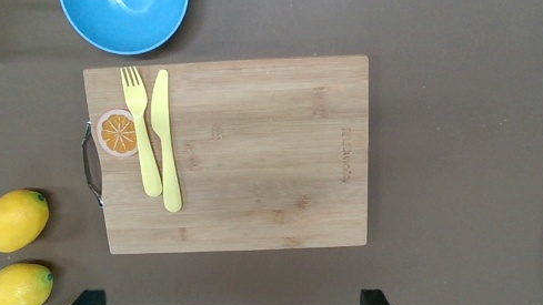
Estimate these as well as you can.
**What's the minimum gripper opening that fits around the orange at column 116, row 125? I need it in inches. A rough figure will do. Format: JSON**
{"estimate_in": 2}

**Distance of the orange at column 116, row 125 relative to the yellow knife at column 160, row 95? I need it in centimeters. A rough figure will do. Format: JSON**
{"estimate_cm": 7}

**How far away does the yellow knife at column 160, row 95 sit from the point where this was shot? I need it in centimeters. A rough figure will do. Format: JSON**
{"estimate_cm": 50}

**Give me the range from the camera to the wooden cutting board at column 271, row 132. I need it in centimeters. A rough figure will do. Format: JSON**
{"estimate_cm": 51}

